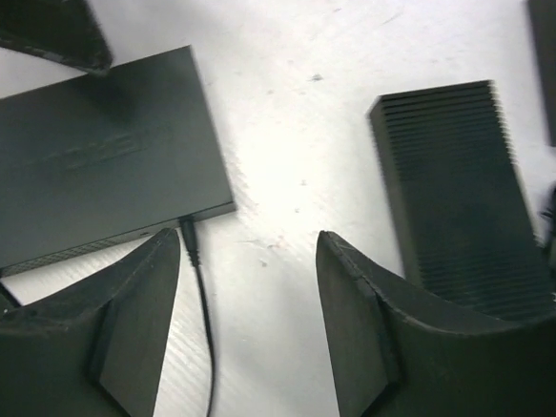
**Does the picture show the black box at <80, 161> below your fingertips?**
No.

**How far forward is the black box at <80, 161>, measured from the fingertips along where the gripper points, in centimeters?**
It's 7.8 cm.

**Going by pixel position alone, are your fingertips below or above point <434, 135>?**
The fingertips appear below point <434, 135> in the picture.

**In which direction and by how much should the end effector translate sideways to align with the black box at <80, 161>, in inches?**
My estimate is 3.7 in to the left.

